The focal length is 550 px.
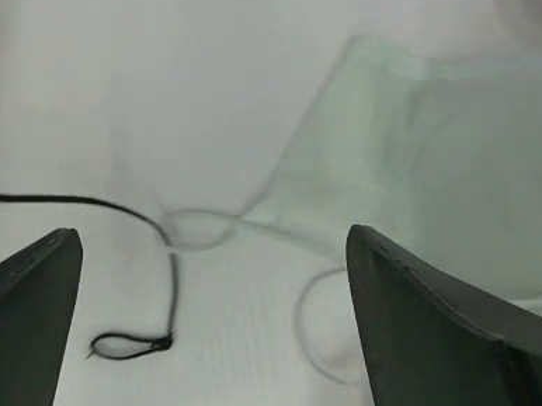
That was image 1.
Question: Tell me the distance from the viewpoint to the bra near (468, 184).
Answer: 38 centimetres

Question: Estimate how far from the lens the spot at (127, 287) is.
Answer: 35 centimetres

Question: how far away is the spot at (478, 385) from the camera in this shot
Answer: 8 centimetres

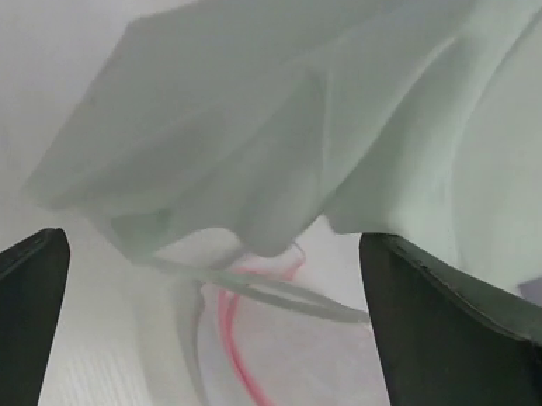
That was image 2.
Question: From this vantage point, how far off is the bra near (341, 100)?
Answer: 15 centimetres

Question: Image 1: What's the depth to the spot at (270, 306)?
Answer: 36 centimetres

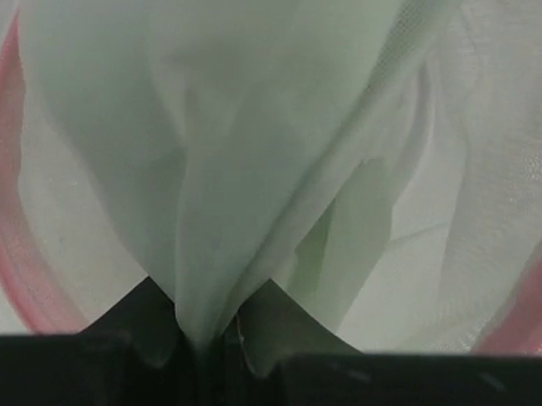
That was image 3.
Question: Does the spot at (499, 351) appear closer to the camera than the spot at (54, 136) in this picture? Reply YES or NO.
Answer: YES

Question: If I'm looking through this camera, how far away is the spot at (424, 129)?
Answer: 25 centimetres

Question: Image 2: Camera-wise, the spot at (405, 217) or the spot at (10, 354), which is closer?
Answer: the spot at (10, 354)

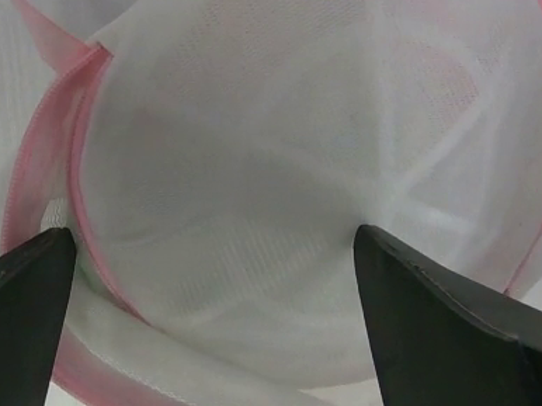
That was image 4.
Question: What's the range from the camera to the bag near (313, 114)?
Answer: 15 centimetres

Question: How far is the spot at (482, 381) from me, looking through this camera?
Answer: 8 centimetres

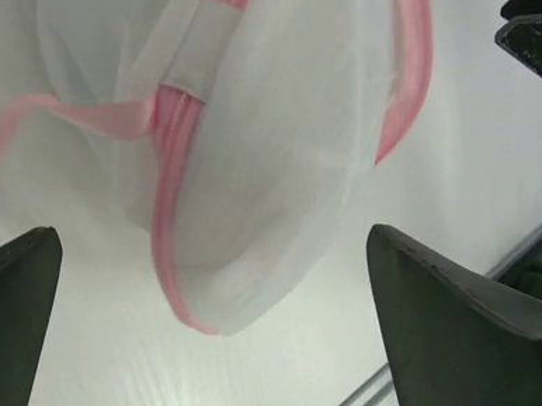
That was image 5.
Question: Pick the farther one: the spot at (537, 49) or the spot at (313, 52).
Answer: the spot at (537, 49)

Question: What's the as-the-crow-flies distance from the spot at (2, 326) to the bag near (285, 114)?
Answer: 9 centimetres

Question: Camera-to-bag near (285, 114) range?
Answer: 16 centimetres

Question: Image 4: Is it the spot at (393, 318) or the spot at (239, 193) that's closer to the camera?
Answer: the spot at (393, 318)

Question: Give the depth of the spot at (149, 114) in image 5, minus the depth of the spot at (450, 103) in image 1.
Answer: -24 centimetres

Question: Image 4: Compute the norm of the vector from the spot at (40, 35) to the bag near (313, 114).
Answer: 9 centimetres

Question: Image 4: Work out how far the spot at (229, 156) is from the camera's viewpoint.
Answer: 14 centimetres

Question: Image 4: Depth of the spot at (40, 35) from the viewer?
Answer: 16 centimetres

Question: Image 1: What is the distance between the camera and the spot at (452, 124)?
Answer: 39 centimetres

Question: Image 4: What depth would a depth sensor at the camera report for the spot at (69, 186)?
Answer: 14 centimetres

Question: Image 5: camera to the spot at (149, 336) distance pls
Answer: 25 centimetres

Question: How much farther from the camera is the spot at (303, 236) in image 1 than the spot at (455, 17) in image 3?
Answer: 13 centimetres

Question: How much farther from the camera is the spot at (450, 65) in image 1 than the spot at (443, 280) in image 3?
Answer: 13 centimetres

